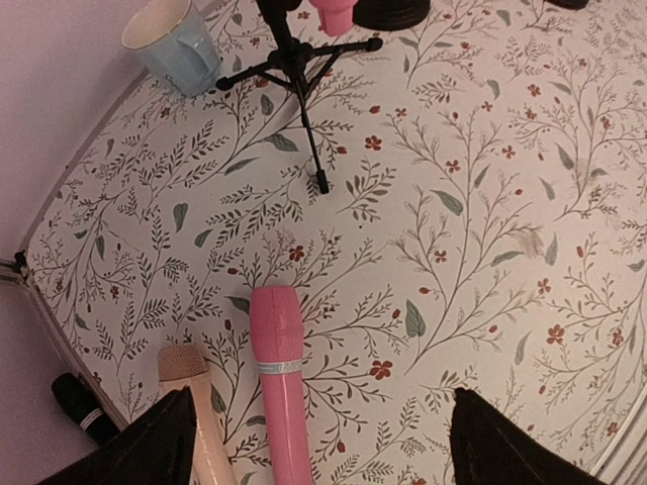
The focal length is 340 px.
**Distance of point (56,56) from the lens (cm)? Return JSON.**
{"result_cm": 30.0}

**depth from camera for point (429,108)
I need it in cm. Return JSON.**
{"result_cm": 31.9}

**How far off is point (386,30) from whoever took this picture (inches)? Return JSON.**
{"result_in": 13.7}

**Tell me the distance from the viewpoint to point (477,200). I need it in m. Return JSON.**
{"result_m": 0.292}

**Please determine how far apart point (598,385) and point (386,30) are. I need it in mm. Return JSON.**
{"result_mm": 440}

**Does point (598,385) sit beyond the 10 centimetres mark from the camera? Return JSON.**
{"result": true}

